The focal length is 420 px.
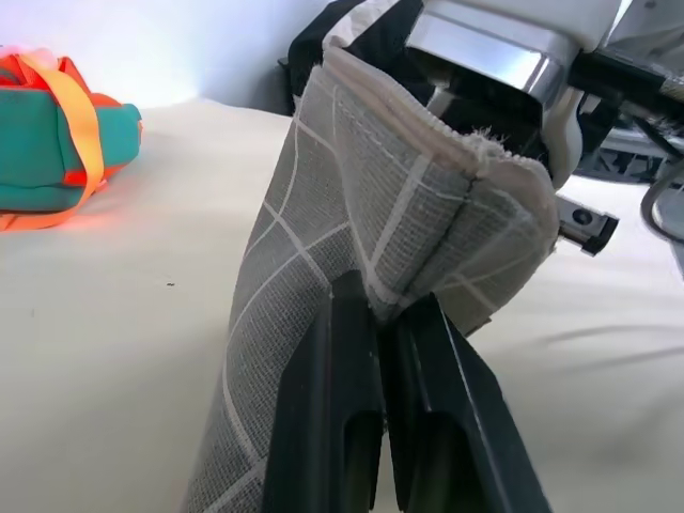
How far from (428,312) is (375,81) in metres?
0.052

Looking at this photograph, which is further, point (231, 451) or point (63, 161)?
point (63, 161)

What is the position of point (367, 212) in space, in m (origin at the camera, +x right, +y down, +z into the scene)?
(0.006, -0.009, 0.079)

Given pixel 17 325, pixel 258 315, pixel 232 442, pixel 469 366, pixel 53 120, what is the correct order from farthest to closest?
pixel 53 120, pixel 17 325, pixel 258 315, pixel 232 442, pixel 469 366

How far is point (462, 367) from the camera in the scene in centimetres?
6.3

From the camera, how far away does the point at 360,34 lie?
87.8 cm

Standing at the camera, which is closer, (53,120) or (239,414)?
(239,414)

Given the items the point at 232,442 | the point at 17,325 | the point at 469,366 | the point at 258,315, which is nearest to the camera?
the point at 469,366

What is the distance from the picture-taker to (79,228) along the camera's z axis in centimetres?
33.5

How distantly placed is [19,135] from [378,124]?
345 millimetres

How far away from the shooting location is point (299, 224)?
0.125 meters

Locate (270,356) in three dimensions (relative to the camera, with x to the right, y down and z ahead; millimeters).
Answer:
(-14, 22, 94)

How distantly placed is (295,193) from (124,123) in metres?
0.328

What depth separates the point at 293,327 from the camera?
9.5 centimetres

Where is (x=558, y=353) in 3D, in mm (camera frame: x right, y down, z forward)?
(132, 57, 244)

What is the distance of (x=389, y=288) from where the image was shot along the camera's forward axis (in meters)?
0.070

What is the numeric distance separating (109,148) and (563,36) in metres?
0.364

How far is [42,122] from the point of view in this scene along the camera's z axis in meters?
0.315

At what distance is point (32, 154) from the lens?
31.9 cm

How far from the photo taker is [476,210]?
0.205ft

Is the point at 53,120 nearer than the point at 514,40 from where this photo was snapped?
No

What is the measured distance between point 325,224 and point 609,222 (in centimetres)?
10.1
